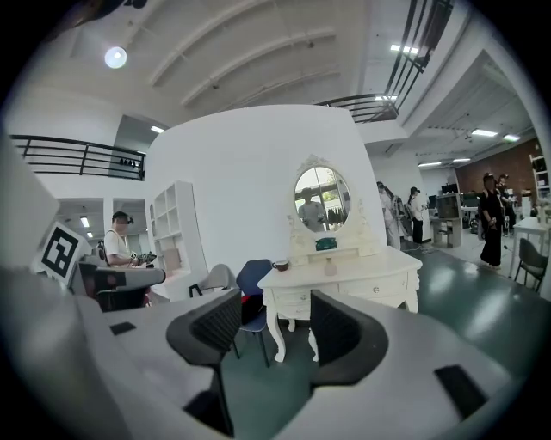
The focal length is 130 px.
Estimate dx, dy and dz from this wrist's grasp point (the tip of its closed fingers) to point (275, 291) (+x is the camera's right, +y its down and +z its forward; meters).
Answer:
(0.004, 0.368, 0.632)

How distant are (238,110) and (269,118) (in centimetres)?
50.1

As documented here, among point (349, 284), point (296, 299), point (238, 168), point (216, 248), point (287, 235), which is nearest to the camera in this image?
point (349, 284)

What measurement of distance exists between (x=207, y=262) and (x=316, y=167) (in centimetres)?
159.6

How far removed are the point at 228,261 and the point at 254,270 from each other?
1.158 ft

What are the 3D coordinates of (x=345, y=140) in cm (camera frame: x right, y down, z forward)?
(57.5, -67.9, 88.7)

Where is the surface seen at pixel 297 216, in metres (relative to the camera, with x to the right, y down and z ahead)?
(0.178, -0.055, 1.044)

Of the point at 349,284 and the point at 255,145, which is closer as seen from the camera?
the point at 349,284

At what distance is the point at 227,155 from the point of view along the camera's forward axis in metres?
1.269

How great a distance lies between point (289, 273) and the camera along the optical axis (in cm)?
84.7

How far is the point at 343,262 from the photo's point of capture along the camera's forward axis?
78.6cm

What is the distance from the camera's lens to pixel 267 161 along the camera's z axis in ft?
3.648

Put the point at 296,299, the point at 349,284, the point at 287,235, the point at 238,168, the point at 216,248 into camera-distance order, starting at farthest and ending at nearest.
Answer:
the point at 216,248
the point at 238,168
the point at 287,235
the point at 296,299
the point at 349,284

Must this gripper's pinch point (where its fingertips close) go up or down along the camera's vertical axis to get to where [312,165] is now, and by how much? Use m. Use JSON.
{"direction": "up", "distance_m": 0.514}

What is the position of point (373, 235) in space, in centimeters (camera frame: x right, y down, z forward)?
(73.9, 9.8, 84.8)

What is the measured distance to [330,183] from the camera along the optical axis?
3.164ft

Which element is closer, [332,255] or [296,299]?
[296,299]

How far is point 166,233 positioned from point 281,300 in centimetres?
178.7

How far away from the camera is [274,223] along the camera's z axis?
113.2 centimetres

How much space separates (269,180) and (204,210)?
2.888 ft

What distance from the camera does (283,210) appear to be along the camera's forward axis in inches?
43.06

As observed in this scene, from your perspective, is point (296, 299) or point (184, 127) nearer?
point (296, 299)

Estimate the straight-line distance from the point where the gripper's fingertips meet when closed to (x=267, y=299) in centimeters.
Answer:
79.3

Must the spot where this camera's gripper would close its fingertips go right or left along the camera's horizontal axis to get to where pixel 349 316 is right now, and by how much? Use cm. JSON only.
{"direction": "right", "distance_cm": 4.8}

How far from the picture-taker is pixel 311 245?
1.023m

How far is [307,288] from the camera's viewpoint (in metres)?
0.664

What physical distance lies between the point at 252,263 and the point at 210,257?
59.8 centimetres
